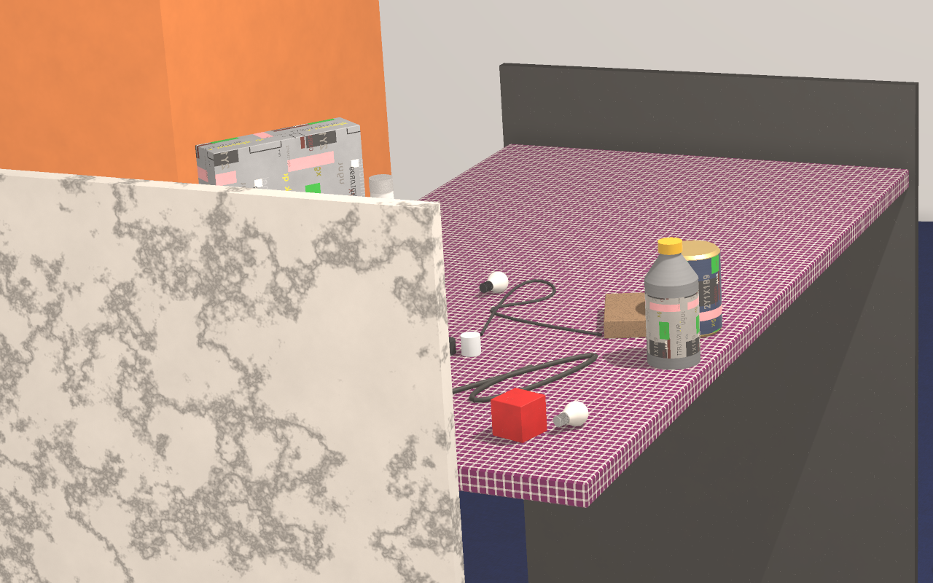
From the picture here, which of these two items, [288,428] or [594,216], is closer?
[288,428]

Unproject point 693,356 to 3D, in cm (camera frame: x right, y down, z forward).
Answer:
(27.9, 8.0, 283.6)

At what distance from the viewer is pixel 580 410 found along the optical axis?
266.0cm

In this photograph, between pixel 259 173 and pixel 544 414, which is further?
pixel 259 173

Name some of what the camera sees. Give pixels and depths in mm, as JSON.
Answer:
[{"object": "cap", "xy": [471, 344], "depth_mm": 2914}, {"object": "block", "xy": [519, 415], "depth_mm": 2625}]

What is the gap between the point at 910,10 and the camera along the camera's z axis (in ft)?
19.815

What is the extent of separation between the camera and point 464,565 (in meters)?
4.326

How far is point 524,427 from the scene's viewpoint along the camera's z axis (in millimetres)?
2632

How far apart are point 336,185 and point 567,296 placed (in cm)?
39.3

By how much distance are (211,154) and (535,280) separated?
0.570 metres

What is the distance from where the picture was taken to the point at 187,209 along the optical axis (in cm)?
220.8

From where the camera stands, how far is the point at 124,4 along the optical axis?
3.645 meters

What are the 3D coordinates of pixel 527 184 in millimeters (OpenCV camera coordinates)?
(97, -170, 3665)

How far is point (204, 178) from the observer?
2857 mm

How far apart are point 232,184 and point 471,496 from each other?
1896mm

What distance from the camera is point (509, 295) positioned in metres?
3.139

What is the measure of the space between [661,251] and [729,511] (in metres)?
1.235

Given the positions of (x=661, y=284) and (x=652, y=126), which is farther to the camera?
(x=652, y=126)
